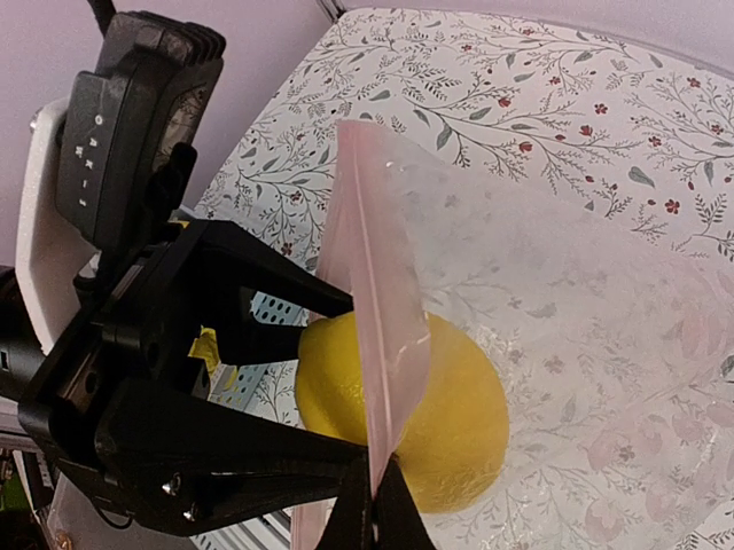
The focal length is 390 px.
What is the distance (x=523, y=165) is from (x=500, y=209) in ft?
0.19

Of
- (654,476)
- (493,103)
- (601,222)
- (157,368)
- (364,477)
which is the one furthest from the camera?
(493,103)

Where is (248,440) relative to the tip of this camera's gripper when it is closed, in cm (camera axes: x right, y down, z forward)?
(-3.0, -1.2, -0.9)

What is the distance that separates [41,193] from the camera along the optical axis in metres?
0.07

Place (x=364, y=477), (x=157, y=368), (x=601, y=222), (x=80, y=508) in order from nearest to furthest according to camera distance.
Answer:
1. (x=364, y=477)
2. (x=157, y=368)
3. (x=601, y=222)
4. (x=80, y=508)

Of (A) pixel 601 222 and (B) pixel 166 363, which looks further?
(A) pixel 601 222

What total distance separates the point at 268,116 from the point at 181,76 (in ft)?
1.95

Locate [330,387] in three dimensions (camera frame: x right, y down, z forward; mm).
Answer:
(-12, 35, 116)

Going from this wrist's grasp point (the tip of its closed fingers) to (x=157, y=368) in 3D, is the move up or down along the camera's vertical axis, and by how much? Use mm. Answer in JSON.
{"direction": "up", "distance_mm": 24}

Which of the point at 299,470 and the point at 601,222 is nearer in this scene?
the point at 299,470

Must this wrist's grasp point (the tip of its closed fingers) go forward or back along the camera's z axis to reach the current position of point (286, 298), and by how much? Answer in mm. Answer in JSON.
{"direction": "forward", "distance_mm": 51}

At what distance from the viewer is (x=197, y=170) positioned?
24.90 inches

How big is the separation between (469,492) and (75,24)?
64.8cm

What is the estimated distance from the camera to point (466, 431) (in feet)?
0.37

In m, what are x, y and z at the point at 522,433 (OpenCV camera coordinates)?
(0.133, 0.139, 0.300)

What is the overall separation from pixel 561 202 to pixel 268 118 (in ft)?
1.53

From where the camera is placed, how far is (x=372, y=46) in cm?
55.9

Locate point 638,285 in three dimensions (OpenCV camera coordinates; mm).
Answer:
(245, 12, 297)

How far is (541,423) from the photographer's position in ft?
0.97

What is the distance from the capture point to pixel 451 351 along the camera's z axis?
0.12 meters

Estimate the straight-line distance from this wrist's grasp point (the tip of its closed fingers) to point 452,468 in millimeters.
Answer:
31

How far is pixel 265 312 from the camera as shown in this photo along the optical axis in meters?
0.38

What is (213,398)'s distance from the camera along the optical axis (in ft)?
1.16

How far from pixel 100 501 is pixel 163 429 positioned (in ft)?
0.19

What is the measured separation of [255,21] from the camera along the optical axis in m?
0.58

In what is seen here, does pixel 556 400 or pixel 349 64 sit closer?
pixel 556 400

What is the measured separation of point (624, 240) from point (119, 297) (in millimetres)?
385
